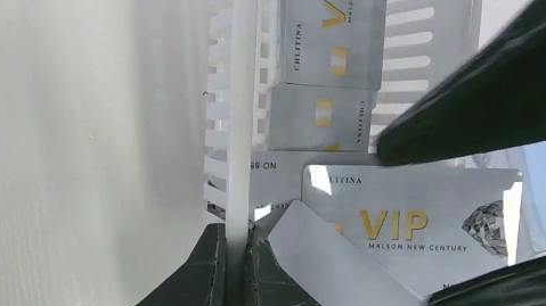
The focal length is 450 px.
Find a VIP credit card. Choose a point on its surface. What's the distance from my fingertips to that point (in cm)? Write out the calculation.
Where the fingertips would meet: pixel (234, 240), depth ≈ 14.9 cm
VIP credit card: pixel (439, 226), depth ≈ 17.7 cm
Forward = object depth - fingertip depth = 17.7 - 14.9 = 2.8 cm
Right of the fingertips ≈ 8.2 cm
Down from the fingertips ≈ -0.1 cm
Straight-line distance = √(forward² + right² + down²) = √(2.8² + 8.2² + (-0.1)²) = 8.7 cm
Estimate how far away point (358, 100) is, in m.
0.190
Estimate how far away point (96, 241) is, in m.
0.190
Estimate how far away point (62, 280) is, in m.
0.182
